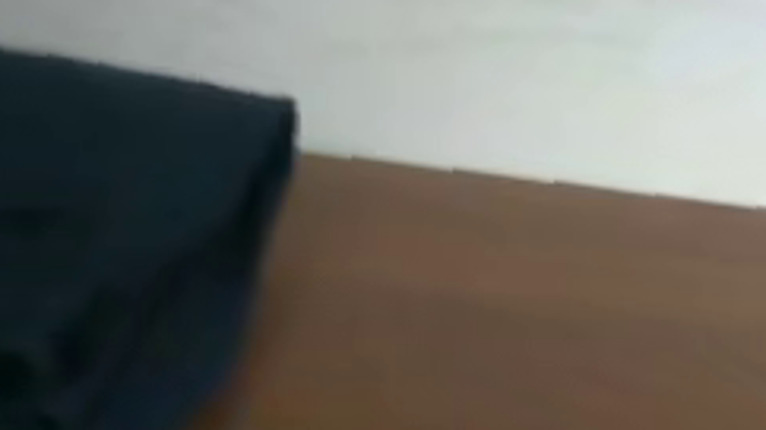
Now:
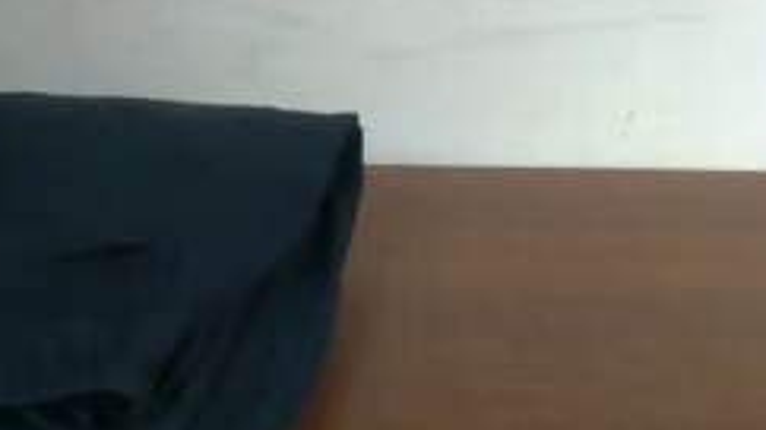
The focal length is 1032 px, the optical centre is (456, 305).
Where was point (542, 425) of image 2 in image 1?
[448, 429]
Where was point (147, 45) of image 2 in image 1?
[85, 6]
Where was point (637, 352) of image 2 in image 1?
[548, 365]
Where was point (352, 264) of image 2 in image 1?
[274, 250]
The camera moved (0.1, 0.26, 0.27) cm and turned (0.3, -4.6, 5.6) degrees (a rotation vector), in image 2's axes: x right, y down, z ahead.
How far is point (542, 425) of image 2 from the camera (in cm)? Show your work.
Match in image 1: (448, 429)
Lens distortion: small
Without the rotation = (448, 429) rotated by (-0.3, 4.6, -5.6) degrees = (543, 431)
Disparity in y = 431 - 425 = 6 px, too small to triangulate
Depth by eye ≈ 41.5 cm
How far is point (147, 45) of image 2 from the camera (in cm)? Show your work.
Match in image 1: (85, 6)
Lens distortion: small
Without the rotation = (85, 6) rotated by (-0.3, 4.6, -5.6) degrees = (150, 52)
Disparity in y = 52 - 45 = 7 px, too small to triangulate
Depth by eye ≈ 58.7 cm
